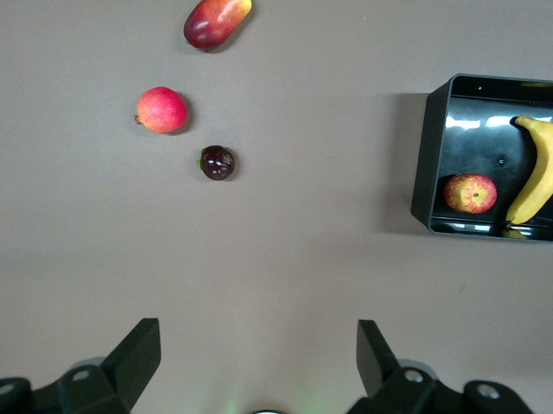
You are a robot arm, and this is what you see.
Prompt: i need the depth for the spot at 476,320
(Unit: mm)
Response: Approx. 653 mm

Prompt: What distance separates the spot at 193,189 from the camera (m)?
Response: Approx. 0.623 m

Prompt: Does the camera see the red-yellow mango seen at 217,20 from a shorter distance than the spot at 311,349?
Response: Yes

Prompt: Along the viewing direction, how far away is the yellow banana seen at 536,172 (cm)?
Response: Approx. 58.7 cm

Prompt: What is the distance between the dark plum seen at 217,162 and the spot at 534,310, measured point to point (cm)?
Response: Approx. 66.8 cm

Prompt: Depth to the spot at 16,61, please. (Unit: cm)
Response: Approx. 59.2 cm

